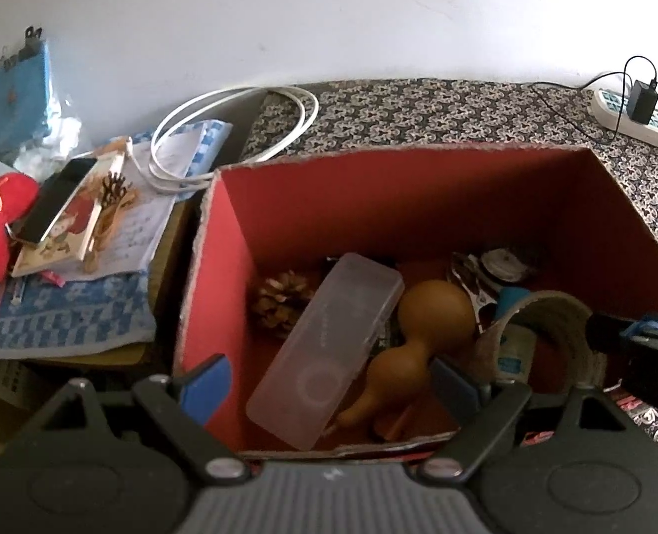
[request] The spot at pixel (x=273, y=13) or the brown gourd located at (x=416, y=337): which one is nearer the camera?
[reply] the brown gourd located at (x=416, y=337)
[request] For the white wall located at (x=324, y=4) and the red box located at (x=235, y=258), which is farther from the camera?
[reply] the white wall
[request] How far does the pine cone located at (x=280, y=301) sit from the white wall located at (x=324, y=4)?
[reply] 46.5 centimeters
[request] Depth of the spot at pixel (x=448, y=376) from the viewer?
[reply] 11.8 centimeters
